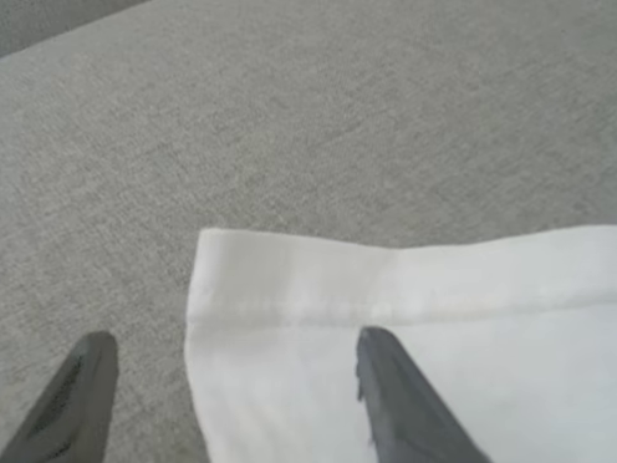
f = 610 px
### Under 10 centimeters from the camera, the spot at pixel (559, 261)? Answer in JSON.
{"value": false}

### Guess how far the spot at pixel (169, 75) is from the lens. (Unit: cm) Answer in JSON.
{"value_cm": 18.9}

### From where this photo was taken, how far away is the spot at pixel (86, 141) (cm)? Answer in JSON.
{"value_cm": 16.9}

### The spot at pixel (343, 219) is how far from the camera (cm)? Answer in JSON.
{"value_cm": 14.6}

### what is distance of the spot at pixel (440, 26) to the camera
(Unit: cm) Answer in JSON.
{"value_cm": 20.3}

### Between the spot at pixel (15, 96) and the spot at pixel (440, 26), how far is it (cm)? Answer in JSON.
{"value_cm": 13.9}

